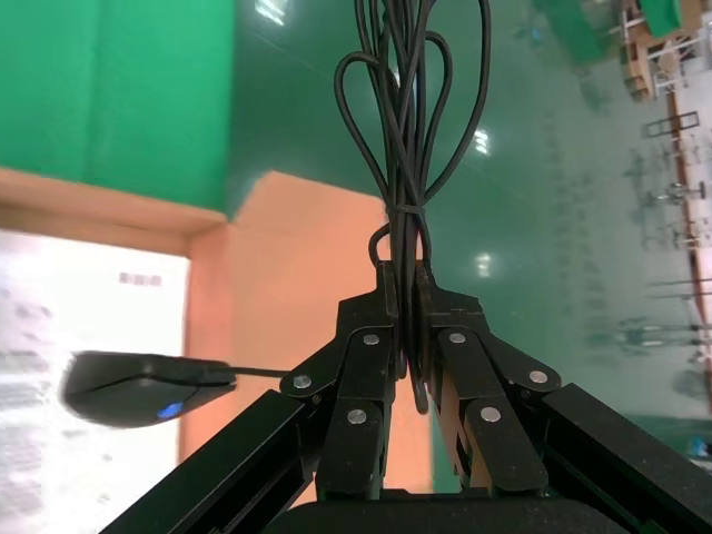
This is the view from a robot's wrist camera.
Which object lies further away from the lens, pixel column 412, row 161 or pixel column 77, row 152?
pixel column 77, row 152

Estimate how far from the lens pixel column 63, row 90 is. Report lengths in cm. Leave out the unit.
34.2

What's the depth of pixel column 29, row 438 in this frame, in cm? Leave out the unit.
29.7

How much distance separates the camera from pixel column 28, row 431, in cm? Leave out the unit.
29.7

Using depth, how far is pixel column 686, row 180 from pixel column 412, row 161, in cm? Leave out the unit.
498.6

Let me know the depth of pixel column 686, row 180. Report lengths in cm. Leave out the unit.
413.5

